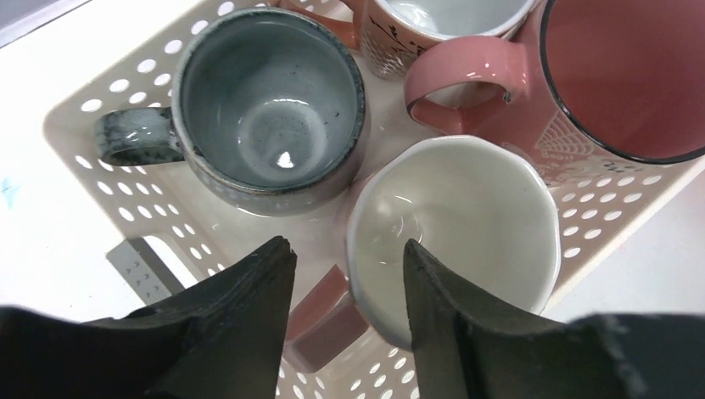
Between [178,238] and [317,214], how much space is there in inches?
3.23

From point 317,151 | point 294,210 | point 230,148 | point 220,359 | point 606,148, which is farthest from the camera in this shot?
point 317,151

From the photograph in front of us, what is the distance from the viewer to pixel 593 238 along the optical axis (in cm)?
17.9

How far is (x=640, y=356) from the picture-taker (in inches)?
1.21

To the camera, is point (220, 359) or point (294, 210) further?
point (294, 210)

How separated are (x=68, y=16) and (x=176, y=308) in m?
0.246

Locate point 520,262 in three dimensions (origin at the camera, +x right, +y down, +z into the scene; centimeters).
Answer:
(6.6, 2.5, 14.3)

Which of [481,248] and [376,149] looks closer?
[481,248]

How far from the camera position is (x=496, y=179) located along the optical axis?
0.142 metres

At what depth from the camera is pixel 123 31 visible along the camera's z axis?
9.11 inches

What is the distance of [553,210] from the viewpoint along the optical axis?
136 mm

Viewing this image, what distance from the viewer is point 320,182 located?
0.154 metres

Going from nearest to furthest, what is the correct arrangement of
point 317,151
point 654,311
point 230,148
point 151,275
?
point 151,275 → point 230,148 → point 317,151 → point 654,311

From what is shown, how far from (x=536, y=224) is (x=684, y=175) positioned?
3.97 inches

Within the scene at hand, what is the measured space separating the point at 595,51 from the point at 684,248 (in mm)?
221

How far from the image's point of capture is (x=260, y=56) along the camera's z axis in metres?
0.184

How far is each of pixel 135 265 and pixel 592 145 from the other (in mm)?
183

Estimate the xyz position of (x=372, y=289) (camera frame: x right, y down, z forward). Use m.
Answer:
(0.007, 0.032, 0.129)

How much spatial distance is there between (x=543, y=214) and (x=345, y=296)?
0.264 feet

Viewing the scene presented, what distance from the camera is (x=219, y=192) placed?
15.9 cm

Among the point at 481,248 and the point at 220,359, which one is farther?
the point at 481,248

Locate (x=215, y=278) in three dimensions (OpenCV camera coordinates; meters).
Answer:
(-0.036, 0.021, 0.098)

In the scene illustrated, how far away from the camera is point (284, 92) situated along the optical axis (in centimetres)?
23.1
